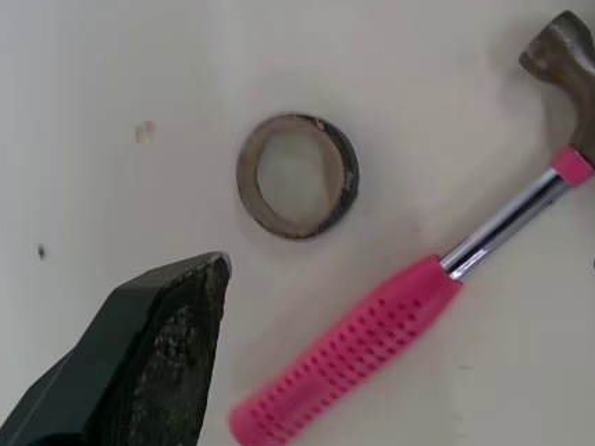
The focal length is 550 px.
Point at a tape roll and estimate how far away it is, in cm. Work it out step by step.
Position in the image: (337, 150)
Edge pixels: (297, 113), (297, 239)
Apparent span = 239 − 113 = 126 px
Real span ≈ 4.2 cm
Distance from the camera = focal length × real span / apparent span = 550 × 4.2 / 126 = 18.3 cm
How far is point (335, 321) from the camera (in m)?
0.191
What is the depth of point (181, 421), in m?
0.077
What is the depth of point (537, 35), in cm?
15.3
